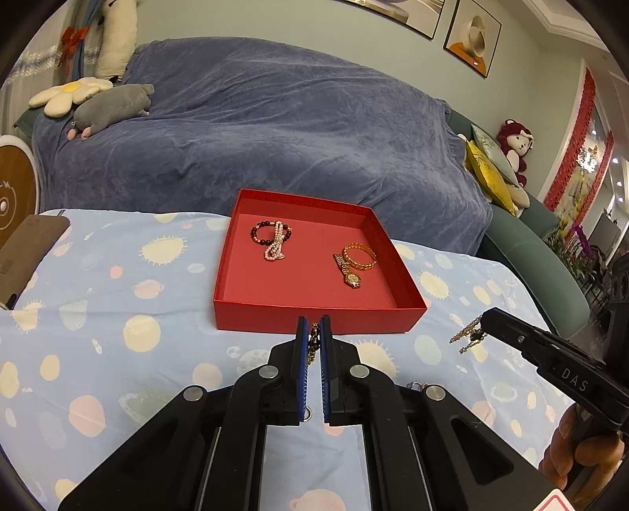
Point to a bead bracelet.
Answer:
(271, 238)

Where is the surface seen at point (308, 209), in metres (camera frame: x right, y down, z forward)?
(-0.014, -0.096, 0.423)

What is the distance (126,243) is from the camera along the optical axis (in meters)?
0.277

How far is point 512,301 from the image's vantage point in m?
0.447

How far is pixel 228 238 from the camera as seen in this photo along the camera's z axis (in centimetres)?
29.6

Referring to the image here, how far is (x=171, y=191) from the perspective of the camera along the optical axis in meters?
0.694

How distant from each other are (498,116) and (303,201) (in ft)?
7.411

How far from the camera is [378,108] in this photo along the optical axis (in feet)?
3.621

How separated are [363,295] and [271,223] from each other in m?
0.193

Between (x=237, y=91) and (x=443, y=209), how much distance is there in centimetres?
107.7

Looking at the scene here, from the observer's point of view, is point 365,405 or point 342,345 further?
point 342,345

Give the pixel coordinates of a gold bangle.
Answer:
(360, 256)

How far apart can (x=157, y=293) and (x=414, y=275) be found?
0.397m

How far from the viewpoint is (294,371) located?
0.080 m

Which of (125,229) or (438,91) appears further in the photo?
(438,91)

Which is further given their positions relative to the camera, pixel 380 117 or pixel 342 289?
pixel 380 117

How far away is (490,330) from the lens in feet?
0.457

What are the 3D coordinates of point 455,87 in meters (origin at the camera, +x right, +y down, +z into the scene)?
(1.056, -1.335, 1.251)

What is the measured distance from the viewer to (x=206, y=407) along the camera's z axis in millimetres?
62

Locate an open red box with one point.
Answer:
(318, 314)
